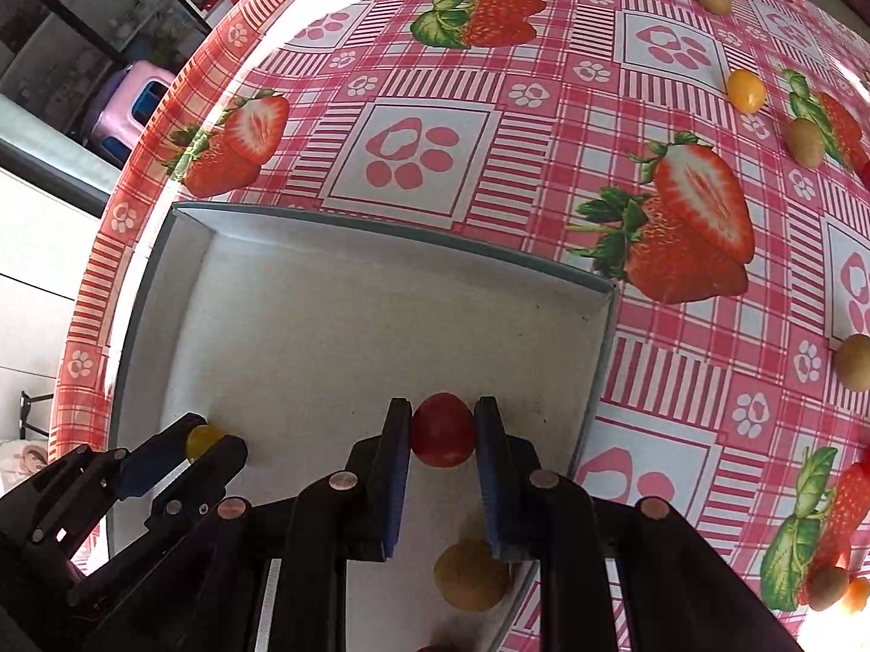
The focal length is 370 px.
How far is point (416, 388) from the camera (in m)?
0.136
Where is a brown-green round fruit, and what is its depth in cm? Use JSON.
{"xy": [471, 578], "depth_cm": 9.6}
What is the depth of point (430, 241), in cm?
11.7
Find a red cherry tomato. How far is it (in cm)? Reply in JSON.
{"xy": [441, 428], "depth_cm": 11.0}
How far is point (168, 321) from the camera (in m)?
0.167
